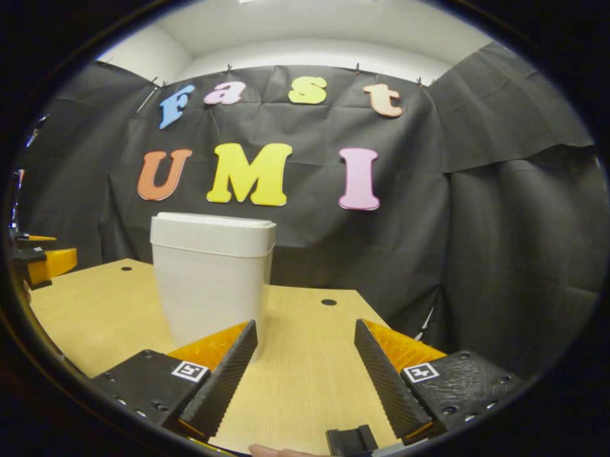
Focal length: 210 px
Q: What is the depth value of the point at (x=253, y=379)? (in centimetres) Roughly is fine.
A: Approx. 24 centimetres
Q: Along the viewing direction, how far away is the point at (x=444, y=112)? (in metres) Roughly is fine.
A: Approx. 0.64 metres
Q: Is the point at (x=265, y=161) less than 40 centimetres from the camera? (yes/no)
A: No
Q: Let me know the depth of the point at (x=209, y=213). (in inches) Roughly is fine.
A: Approx. 31 inches
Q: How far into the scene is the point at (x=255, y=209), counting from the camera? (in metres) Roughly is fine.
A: Approx. 0.79 metres
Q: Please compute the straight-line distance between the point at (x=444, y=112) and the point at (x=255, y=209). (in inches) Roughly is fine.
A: Approx. 41 inches
